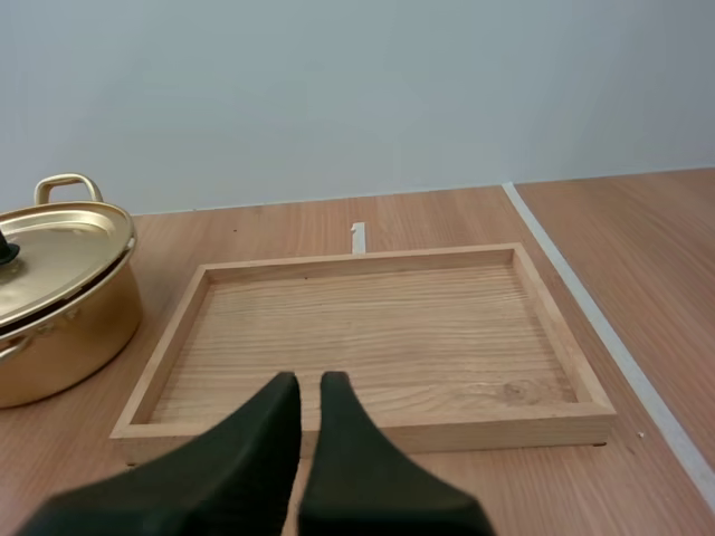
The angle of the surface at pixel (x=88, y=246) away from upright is 88 degrees.
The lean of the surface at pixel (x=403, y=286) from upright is 88 degrees.
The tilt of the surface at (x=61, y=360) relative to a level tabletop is 78 degrees.
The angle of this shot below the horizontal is 35 degrees.
